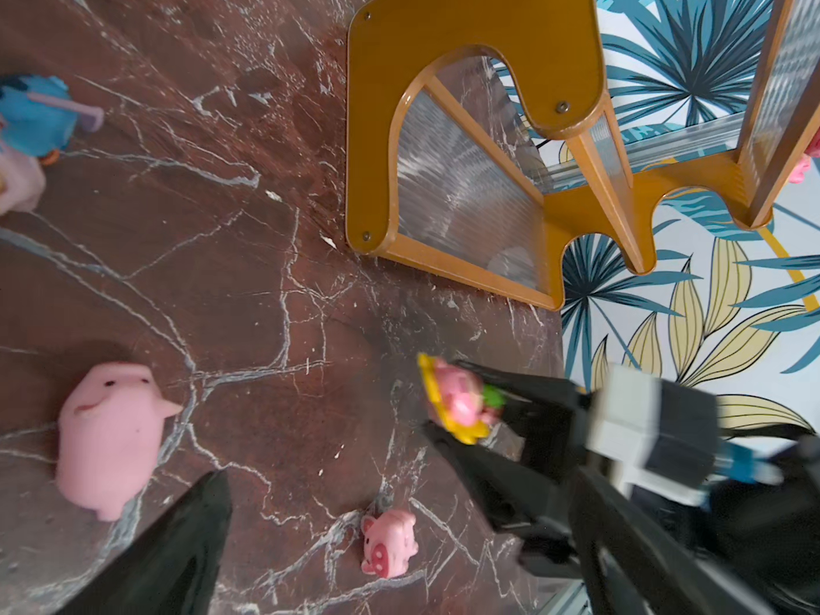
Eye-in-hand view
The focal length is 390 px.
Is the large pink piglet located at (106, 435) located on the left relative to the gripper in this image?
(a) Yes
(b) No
(a)
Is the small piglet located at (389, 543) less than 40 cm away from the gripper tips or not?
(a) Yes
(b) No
(a)
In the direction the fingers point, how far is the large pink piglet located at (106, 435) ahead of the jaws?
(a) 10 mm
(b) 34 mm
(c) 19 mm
(b)
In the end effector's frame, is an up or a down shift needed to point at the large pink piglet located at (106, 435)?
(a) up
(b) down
(b)
